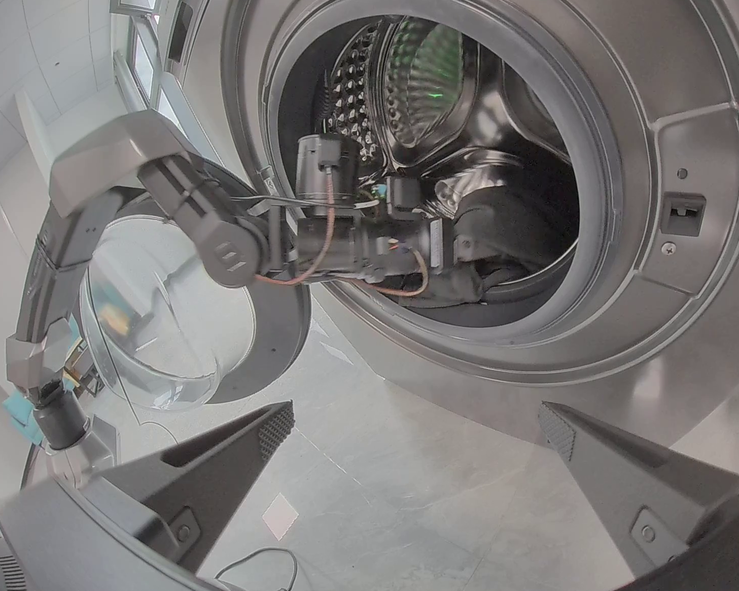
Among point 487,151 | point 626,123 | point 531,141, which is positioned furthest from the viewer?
point 487,151

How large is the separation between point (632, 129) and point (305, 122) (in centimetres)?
27.8

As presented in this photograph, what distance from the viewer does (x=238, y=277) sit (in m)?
0.212

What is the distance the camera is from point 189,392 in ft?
1.068

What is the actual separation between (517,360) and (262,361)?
15.36 inches

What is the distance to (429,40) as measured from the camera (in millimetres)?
299

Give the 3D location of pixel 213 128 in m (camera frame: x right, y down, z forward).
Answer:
(-0.221, -0.220, 0.296)

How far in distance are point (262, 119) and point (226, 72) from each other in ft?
0.224

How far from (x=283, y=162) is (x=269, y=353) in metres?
0.305

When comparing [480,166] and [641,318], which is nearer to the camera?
[641,318]

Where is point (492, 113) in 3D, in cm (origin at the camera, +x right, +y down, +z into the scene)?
(17.7, -27.1, 31.0)

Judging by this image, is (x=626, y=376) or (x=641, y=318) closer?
(x=641, y=318)

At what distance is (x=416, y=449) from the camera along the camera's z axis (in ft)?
1.647

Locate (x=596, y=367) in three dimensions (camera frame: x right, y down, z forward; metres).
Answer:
(0.189, 0.066, 0.172)

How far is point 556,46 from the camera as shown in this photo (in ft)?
0.206

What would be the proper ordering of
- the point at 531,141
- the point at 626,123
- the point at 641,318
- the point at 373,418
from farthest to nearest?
1. the point at 373,418
2. the point at 531,141
3. the point at 641,318
4. the point at 626,123

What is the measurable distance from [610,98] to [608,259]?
0.088m

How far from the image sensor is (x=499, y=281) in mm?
291

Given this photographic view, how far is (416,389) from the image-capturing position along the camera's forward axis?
554mm

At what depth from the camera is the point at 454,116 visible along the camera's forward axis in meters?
0.359

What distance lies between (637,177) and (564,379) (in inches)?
7.90

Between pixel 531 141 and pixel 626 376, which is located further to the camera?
pixel 531 141

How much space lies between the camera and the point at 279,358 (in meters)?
0.445
